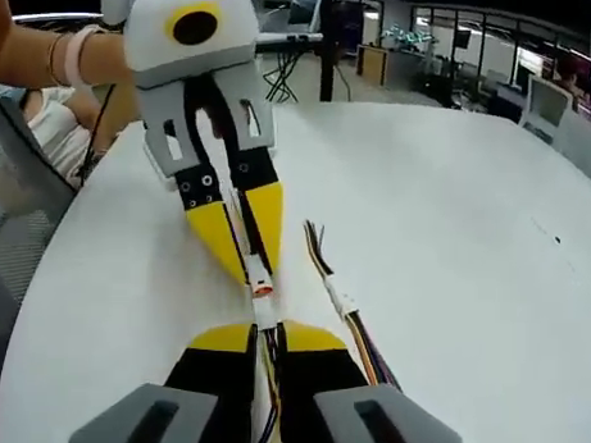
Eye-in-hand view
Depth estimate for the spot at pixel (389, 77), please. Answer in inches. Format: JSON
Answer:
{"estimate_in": 163.1}
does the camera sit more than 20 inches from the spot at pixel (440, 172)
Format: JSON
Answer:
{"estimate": false}
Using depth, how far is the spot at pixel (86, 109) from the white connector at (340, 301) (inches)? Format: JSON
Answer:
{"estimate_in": 35.1}
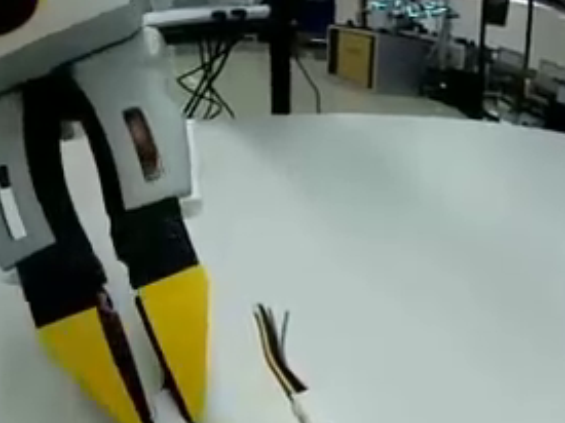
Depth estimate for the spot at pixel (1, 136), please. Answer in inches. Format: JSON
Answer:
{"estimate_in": 4.9}
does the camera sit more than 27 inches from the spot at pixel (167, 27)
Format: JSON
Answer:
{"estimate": false}
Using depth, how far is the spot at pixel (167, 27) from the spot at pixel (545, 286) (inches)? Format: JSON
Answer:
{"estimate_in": 19.3}
